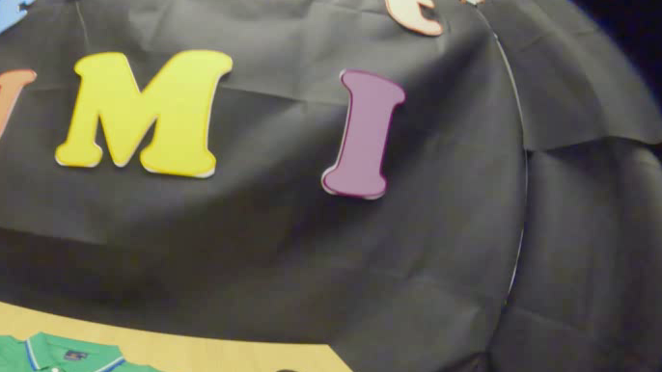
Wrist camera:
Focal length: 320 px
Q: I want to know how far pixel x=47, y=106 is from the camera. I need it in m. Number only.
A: 0.442
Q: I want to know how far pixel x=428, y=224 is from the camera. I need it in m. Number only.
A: 0.657
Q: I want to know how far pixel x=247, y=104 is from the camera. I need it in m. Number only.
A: 0.569
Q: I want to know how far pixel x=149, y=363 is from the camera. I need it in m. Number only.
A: 0.346
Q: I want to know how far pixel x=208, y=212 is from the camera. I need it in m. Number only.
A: 0.533
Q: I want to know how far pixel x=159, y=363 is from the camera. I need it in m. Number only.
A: 0.359
